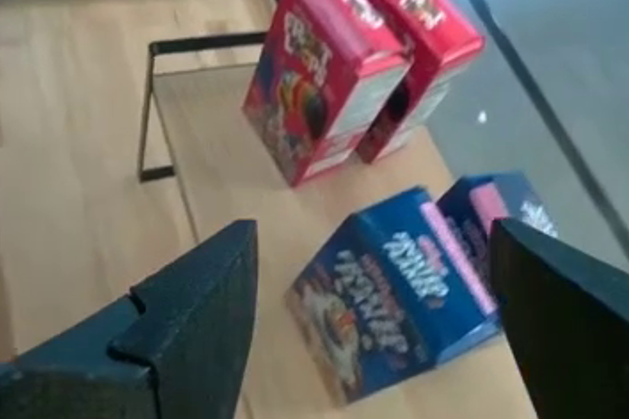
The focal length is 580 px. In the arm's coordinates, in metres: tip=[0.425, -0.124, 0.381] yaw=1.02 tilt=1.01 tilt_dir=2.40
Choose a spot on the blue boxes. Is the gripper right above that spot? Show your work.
Blue boxes: at (414, 274)
Where the gripper would land: below the image
Error right in the image: about 0.061 m
Error up in the image: about 0.047 m
Image right, in the arm's axes = (cos(yaw), sin(yaw)) = (cos(1.02), sin(1.02)) = (0.523, 0.852)
Image up, in the arm's axes = (-sin(yaw), cos(yaw)) = (-0.852, 0.523)
Move = error right * image right + error up * image up = 0.061 * (0.523, 0.852) + 0.047 * (-0.852, 0.523) = (-0.008, 0.077) m
New position = tip + move = (0.425, -0.124) + (-0.008, 0.077) = (0.417, -0.047) m
Distance to move = sqrt((-0.008)^2 + 0.077^2) = 0.077 m
Lined up (within 0.02 m)? 0.077 >= 0.02, so no
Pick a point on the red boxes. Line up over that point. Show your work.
Red boxes: at (352, 63)
Where the gripper would land: below the image
Error right in the image: about 0.036 m
Error up in the image: about 0.159 m
Image right, in the arm's axes = (cos(yaw), sin(yaw)) = (cos(1.02), sin(1.02)) = (0.523, 0.852)
Image up, in the arm's axes = (-sin(yaw), cos(yaw)) = (-0.852, 0.523)
Move = error right * image right + error up * image up = 0.036 * (0.523, 0.852) + 0.159 * (-0.852, 0.523) = (-0.117, 0.114) m
New position = tip + move = (0.425, -0.124) + (-0.117, 0.114) = (0.308, -0.010) m
Distance to move = sqrt((-0.117)^2 + 0.114^2) = 0.163 m
Lined up before the move (within 0.02 m)? 0.163 >= 0.02, so no
